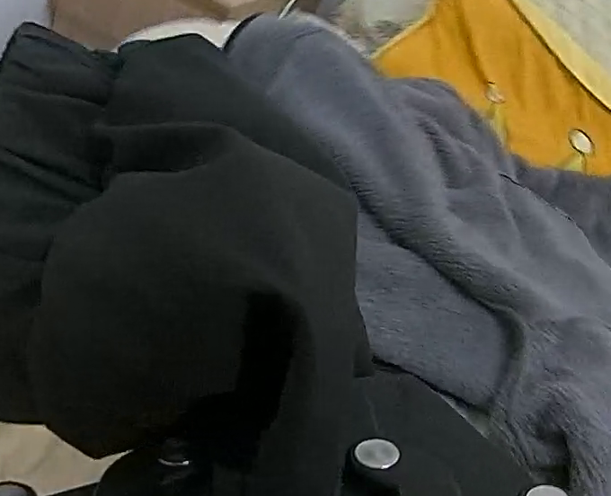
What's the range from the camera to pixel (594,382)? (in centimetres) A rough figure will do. around 41 cm
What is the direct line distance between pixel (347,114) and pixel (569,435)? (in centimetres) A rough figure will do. around 35 cm
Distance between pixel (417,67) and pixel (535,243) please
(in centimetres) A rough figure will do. around 40 cm
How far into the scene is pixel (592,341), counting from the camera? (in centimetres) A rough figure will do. around 45 cm
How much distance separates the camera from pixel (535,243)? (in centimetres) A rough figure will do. around 58 cm
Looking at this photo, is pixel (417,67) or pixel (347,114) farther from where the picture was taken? pixel (417,67)
